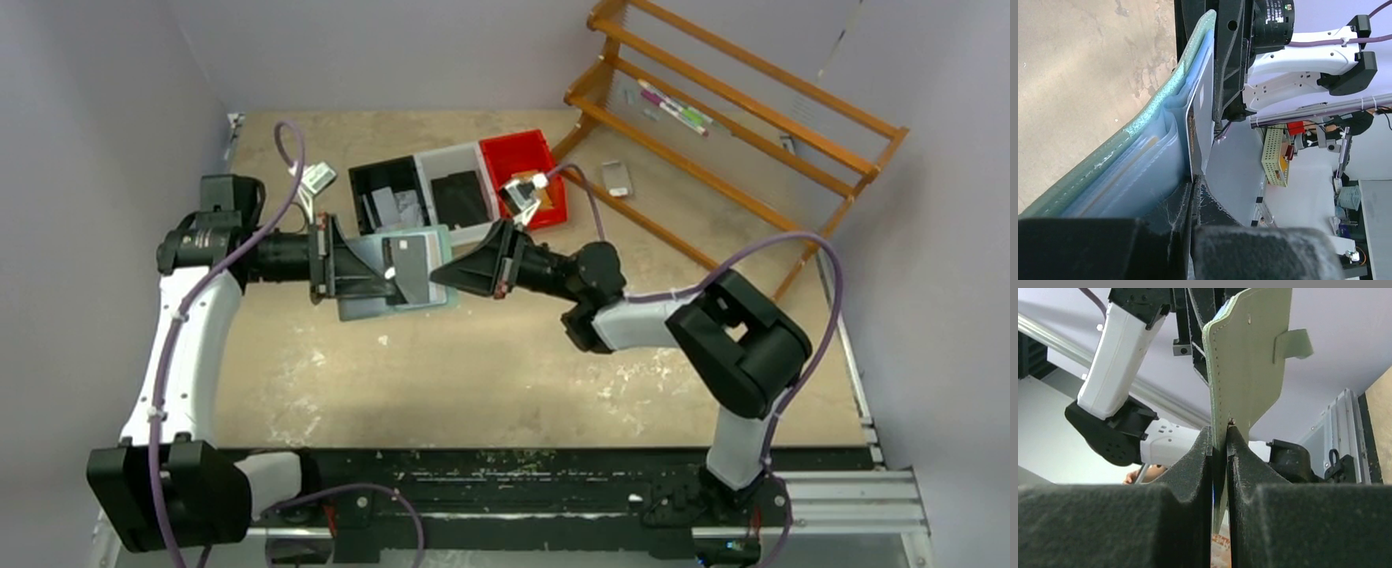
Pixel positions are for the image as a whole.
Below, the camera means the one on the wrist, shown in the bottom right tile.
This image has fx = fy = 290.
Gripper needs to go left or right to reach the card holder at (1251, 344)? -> right
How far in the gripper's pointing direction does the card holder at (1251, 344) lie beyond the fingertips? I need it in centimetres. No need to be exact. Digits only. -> 3
